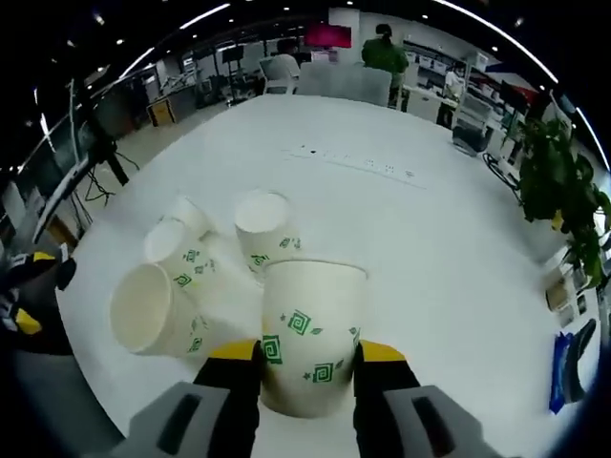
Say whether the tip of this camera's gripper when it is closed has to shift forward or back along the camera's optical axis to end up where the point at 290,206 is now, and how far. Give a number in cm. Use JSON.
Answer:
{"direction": "forward", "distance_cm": 5.4}

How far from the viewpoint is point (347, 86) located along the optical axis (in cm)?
69.7

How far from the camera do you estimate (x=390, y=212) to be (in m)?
0.288

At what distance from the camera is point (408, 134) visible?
0.505 meters

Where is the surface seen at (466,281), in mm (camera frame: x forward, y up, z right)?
(213, -52, 225)

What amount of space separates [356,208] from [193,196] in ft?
0.943

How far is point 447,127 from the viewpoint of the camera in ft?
5.880

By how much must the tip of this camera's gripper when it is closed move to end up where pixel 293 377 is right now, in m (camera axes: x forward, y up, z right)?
(-0.048, -0.006, -0.017)

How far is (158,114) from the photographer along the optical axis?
286.9cm

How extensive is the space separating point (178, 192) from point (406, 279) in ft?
1.380

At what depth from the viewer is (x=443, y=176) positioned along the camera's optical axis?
362 millimetres

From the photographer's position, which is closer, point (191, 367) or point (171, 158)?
point (191, 367)

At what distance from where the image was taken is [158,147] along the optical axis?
7.568 ft

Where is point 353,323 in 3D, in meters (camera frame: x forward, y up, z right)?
(0.092, -0.039, 0.024)

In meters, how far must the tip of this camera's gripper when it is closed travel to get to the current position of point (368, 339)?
0.086

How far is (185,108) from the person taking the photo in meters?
3.067

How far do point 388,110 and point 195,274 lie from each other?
91.6 cm

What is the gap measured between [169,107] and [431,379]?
494.2cm

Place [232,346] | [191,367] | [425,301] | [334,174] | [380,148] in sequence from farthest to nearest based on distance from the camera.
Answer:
1. [380,148]
2. [334,174]
3. [425,301]
4. [191,367]
5. [232,346]

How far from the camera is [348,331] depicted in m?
0.089

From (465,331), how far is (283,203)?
262 millimetres

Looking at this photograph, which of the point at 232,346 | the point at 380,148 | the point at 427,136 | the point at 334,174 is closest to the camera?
the point at 232,346

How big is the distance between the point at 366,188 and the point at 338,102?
2.111 ft

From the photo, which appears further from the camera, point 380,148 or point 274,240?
point 380,148

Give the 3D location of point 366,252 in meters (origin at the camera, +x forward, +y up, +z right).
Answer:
(0.245, -0.009, 0.076)

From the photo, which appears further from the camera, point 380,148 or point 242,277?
point 380,148

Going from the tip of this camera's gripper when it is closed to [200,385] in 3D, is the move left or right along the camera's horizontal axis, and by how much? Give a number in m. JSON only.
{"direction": "left", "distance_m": 0.051}
